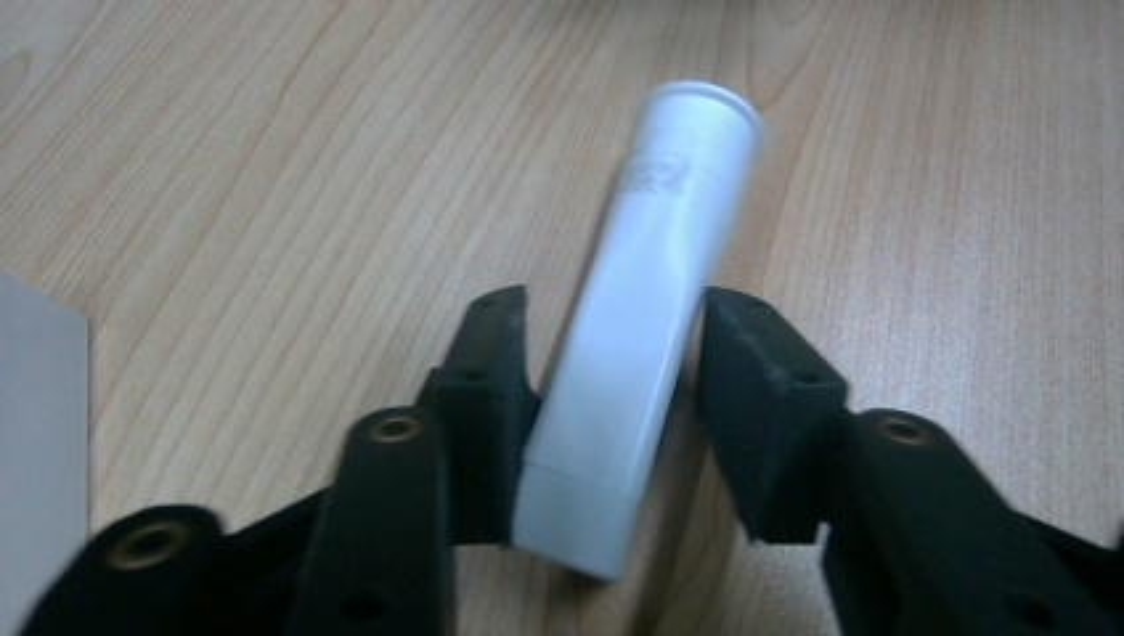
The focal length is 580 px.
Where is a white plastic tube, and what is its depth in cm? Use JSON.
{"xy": [648, 306], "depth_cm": 9.2}
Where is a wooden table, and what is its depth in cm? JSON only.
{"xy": [263, 170], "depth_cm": 14.9}
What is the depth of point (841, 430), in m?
0.071
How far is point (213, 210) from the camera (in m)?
0.145
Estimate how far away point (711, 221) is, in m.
0.104
